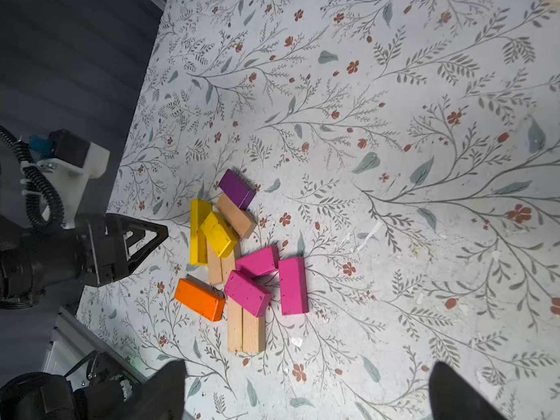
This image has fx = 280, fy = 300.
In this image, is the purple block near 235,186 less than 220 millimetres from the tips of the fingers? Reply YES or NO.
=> NO
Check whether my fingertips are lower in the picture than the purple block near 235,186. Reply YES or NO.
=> YES
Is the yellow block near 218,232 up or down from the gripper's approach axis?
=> Down
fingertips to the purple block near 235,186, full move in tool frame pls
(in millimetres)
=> Left: 109 millimetres, down: 49 millimetres, forward: 312 millimetres
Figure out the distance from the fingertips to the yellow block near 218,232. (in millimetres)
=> 308 millimetres
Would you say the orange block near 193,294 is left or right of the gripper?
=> Left
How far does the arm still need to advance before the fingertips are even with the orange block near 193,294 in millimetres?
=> 247 millimetres
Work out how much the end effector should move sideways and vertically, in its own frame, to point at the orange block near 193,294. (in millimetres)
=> Left: 167 millimetres, down: 178 millimetres
